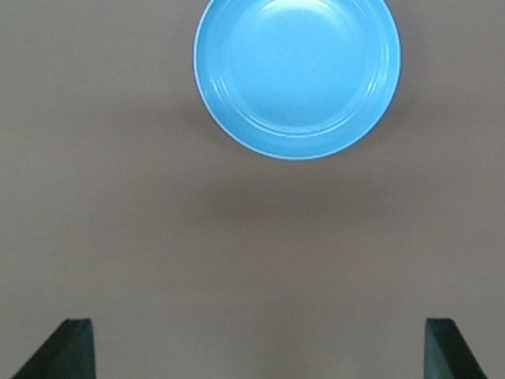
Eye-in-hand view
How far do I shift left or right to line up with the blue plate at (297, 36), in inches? 0.4 inches right.
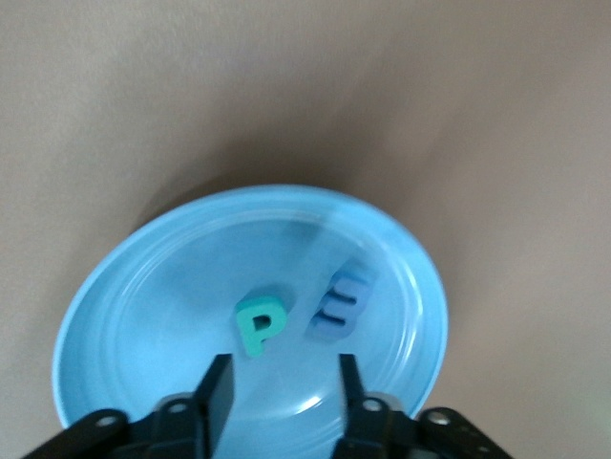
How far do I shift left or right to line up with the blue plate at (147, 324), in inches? 2.8 inches left.
